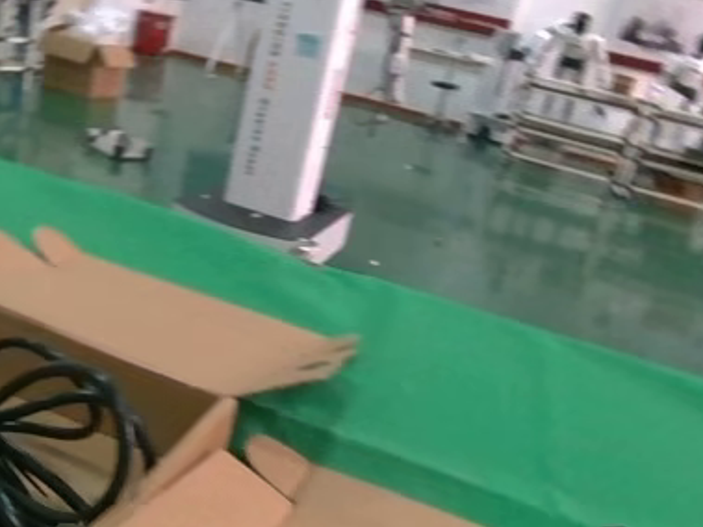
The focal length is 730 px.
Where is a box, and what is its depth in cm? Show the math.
Location: (82, 69)
Edge pixels: (44, 55), (125, 78)
Apparent span = sqrt((125 - 44)^2 + (78 - 55)^2) = 84 px
Actual span ≈ 60.7 cm
Distance from the camera = focal length * actual span / apparent span = 730 * 60.7 / 84 = 527.5 cm
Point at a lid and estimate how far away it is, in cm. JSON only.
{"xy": [210, 344], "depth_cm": 52.0}
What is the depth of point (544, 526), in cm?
42.5
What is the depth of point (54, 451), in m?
0.395
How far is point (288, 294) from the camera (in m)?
0.669
